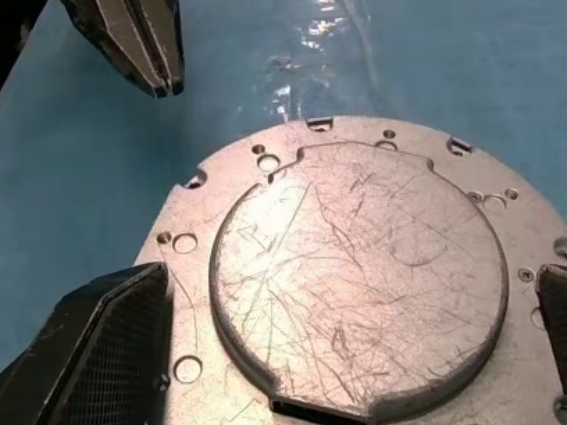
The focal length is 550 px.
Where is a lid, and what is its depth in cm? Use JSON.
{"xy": [357, 313], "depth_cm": 9.3}
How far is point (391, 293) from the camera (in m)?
0.10
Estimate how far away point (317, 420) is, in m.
0.09
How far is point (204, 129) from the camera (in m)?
0.21
